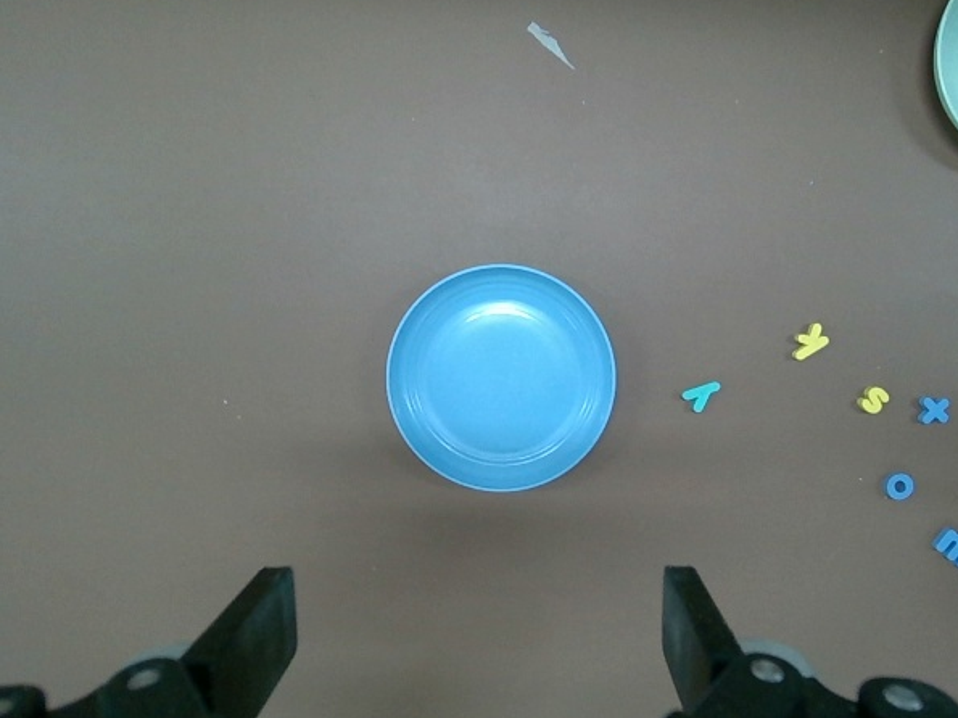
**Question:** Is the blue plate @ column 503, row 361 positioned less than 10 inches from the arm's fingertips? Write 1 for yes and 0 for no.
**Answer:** 0

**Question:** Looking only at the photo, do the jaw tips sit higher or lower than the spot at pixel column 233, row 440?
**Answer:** lower

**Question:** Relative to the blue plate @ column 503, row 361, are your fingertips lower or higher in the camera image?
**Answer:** lower

